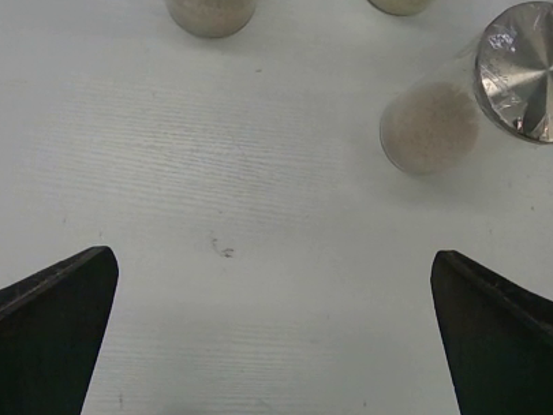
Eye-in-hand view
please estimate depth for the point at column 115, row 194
Roughly 358 mm.

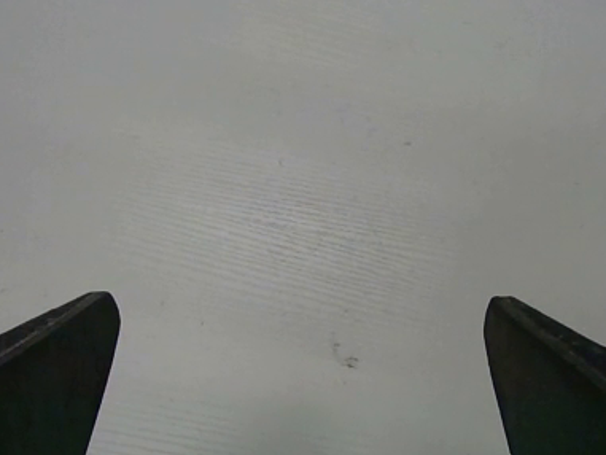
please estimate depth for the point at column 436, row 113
Roughly 364 mm.

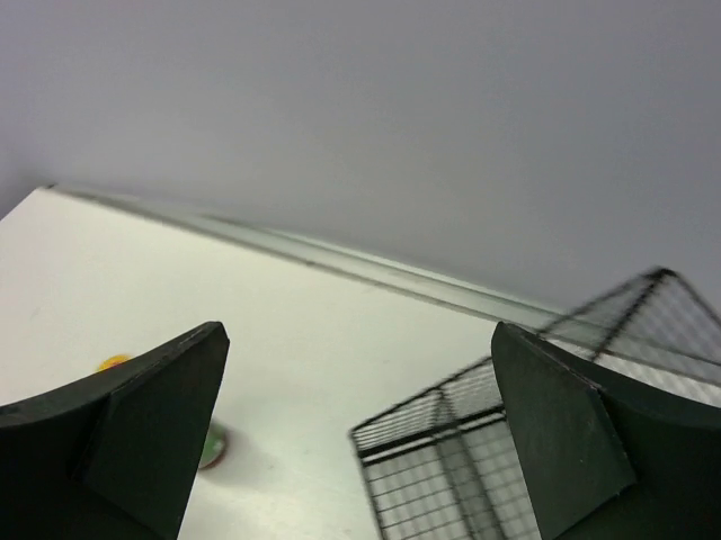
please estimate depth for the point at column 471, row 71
Roughly 344 mm.

